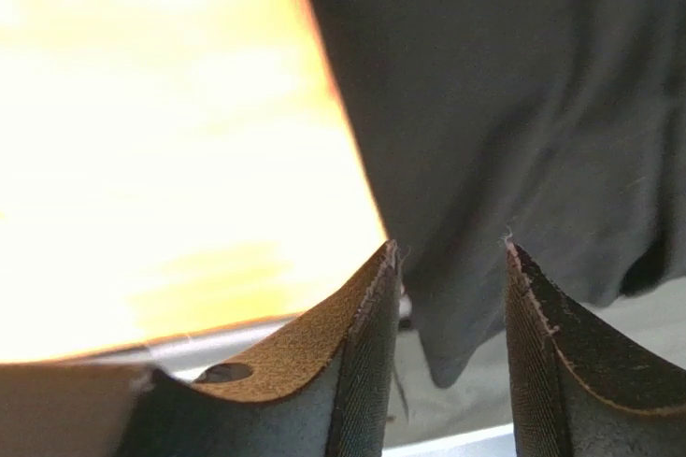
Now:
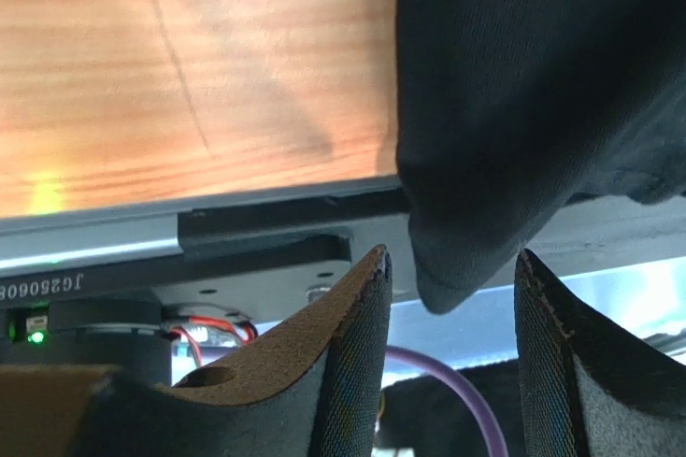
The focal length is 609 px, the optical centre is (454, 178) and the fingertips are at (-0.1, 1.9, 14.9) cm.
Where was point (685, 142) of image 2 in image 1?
[590, 247]
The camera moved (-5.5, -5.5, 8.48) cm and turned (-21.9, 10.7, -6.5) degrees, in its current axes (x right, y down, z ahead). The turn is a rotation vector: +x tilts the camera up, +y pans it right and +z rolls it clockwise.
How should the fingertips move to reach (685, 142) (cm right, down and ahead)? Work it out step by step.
Match in image 1: (590, 247)
Lens distortion: small
With the camera's turn undone = (590, 247) rotated by (21.9, -10.7, 6.5) degrees = (480, 20)
Parallax in x = 480 - 685 = -205 px
Pixels from centre = 480 - 454 = 26 px
Depth = (focal length * move right - pixels from centre * move ahead) / parallax = (609 * (-5.5) - 26 * 8.48) / (-205) = (-3349.5 - 220.48) / (-205) = -3569.98 / (-205) = 17.4 cm
Right of the camera = (x - centre x) * depth / focal length = (685 - 454) * 17.4 / 609 = 6.6 cm
Down from the camera = (y - centre y) * depth / focal length = (142 - 178) * 17.4 / 609 = -1.0 cm
Offset = (right, down, depth) - fingertips = (6.6, -1.0, 17.4) - (-0.1, 1.9, 14.9) = (6.7, -2.9, 2.5) cm
Between the fingers? no
